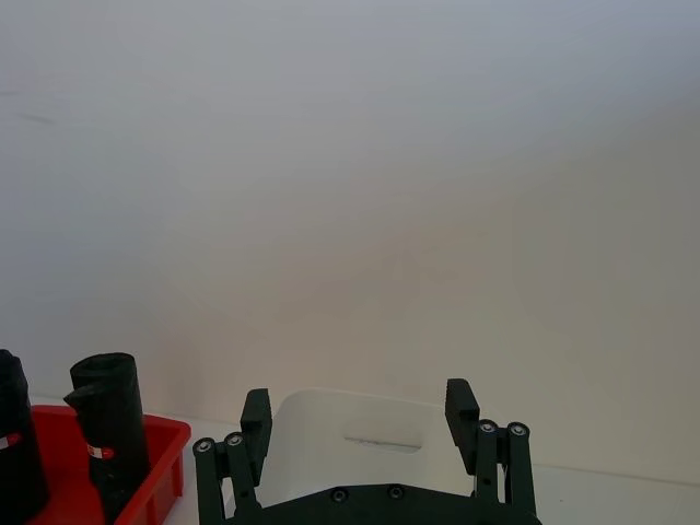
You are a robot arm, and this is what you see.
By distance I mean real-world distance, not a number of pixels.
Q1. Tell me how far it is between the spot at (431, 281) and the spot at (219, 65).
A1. 30.0 cm

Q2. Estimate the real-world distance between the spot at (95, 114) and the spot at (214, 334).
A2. 26.6 cm

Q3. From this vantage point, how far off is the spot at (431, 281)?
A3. 44.9 cm

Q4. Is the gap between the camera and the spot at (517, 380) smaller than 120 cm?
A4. Yes

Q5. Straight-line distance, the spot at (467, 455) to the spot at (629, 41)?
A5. 39.5 cm

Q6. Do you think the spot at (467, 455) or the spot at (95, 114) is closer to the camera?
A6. The spot at (467, 455)

